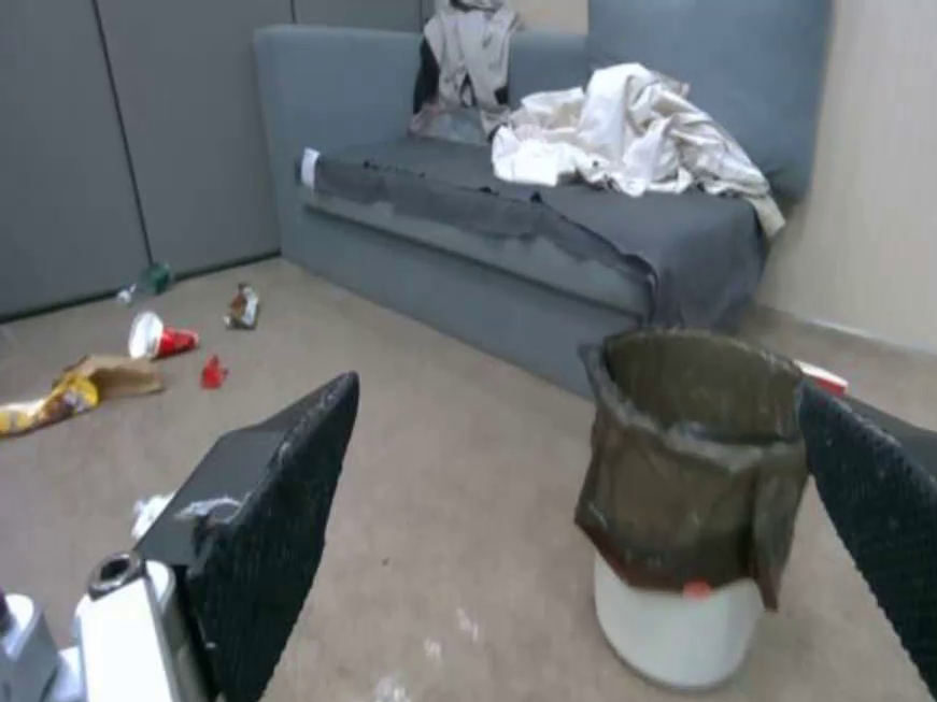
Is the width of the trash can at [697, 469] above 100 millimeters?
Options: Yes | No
Yes
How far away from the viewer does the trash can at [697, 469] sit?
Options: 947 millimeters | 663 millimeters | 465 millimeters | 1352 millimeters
465 millimeters
